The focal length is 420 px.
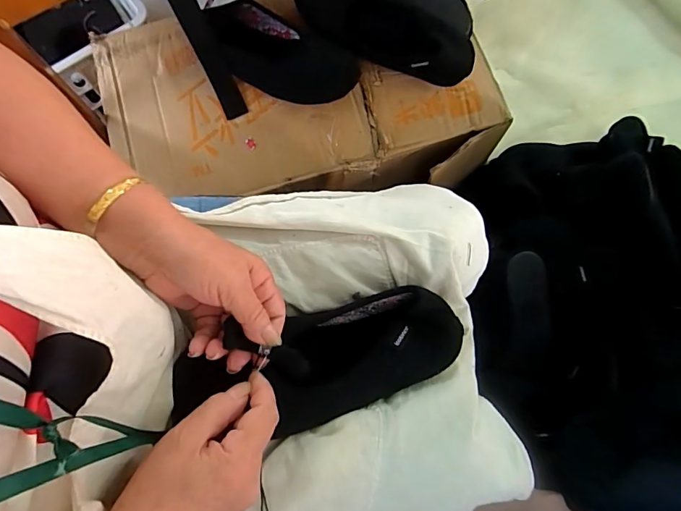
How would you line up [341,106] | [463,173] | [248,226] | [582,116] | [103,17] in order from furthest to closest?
[582,116]
[103,17]
[463,173]
[341,106]
[248,226]

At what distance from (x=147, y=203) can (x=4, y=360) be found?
13.5 cm

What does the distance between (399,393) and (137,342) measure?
229mm

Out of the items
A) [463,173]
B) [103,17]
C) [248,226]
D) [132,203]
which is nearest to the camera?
[132,203]

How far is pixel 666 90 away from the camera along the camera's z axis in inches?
36.56

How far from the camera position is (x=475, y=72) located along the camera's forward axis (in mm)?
606

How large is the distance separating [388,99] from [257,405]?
45.3 centimetres

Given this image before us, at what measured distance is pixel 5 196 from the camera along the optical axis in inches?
8.32

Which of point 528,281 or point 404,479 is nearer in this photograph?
point 404,479

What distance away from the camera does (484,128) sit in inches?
23.77

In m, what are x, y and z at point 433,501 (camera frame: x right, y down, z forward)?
(0.076, 0.203, 0.348)

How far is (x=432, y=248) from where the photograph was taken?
1.252 feet

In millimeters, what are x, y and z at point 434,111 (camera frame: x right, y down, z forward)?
(133, -203, 595)

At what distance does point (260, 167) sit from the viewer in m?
0.58

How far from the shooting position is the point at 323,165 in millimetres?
589

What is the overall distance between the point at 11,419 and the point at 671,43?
129.3cm

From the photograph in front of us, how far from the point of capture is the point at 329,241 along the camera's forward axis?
1.268ft

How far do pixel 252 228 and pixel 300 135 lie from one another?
0.801 ft

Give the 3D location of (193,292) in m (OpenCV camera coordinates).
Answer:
(-0.106, 0.026, 0.305)

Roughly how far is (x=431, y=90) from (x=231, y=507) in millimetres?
541

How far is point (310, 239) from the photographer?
388mm

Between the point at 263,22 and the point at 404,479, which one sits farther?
the point at 263,22

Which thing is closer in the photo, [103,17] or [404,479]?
[404,479]
